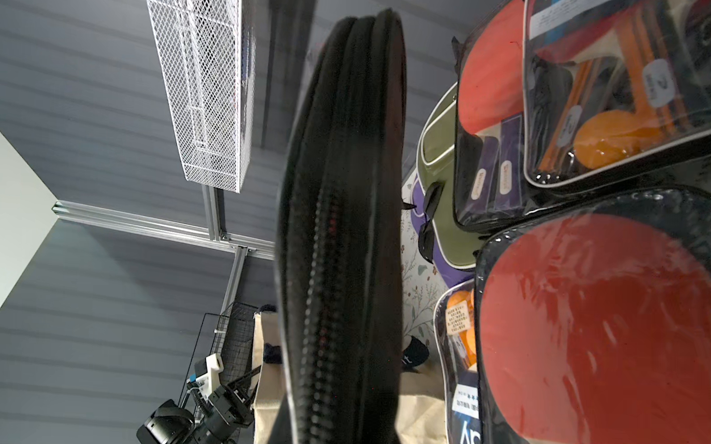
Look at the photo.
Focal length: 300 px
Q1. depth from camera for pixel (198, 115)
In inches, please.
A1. 18.6 inches from the camera.

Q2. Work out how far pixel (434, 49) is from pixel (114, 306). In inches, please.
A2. My estimate is 39.1 inches.

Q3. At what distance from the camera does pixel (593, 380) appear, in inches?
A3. Roughly 8.1 inches.

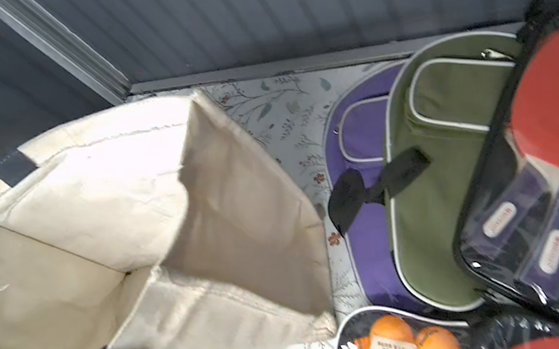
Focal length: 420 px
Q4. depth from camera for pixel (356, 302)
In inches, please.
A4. 17.6 inches from the camera.

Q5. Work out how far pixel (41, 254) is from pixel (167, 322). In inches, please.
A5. My estimate is 11.1 inches.

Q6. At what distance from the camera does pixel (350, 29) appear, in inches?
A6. Roughly 23.0 inches.

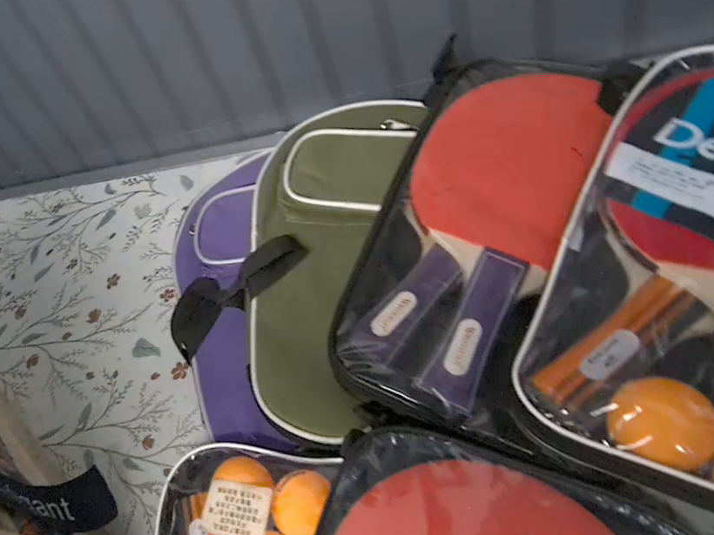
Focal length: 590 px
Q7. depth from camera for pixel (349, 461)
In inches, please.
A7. 13.0 inches from the camera.

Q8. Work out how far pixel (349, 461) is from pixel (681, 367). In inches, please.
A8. My estimate is 6.3 inches.

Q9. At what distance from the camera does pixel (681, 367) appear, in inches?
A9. Roughly 13.5 inches.

